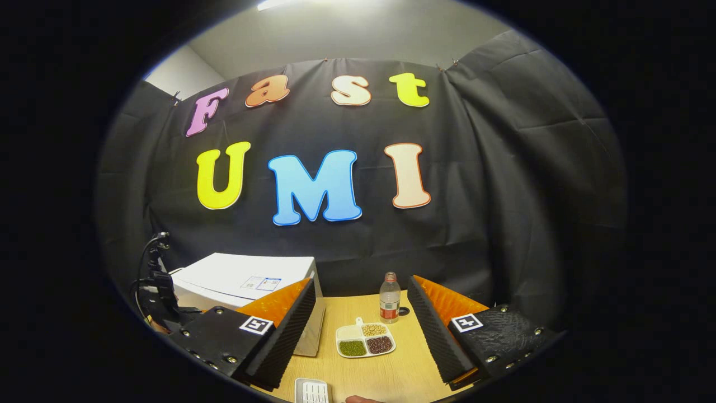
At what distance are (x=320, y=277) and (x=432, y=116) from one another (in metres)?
0.942

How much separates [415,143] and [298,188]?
0.529 m

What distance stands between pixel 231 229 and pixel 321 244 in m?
0.394

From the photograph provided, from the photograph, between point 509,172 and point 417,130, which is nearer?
point 509,172

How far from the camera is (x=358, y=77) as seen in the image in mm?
679

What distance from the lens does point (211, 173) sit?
57.7 cm

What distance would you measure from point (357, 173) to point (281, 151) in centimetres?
32.0

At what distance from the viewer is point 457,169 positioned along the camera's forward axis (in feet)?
2.280

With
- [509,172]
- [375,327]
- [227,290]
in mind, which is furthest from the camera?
[509,172]

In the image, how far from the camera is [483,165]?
65.3 centimetres

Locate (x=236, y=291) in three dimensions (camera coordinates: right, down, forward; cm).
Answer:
(-26.3, 21.0, 27.4)

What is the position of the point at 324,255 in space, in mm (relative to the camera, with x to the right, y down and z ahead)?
(-136, 219, 655)

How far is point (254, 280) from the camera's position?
33.3 centimetres

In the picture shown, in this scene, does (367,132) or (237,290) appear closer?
(237,290)

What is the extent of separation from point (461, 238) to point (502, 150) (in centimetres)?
46.9

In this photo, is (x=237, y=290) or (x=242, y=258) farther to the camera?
(x=242, y=258)

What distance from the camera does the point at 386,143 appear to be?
695 millimetres

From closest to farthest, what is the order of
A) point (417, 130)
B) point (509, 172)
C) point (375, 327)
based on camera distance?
point (375, 327), point (509, 172), point (417, 130)

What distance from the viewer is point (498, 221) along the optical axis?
573 millimetres

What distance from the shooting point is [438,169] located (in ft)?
2.320

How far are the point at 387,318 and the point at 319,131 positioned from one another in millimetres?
782

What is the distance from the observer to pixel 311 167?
2.153ft

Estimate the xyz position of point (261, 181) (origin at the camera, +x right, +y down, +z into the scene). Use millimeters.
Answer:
(-386, -107, 626)
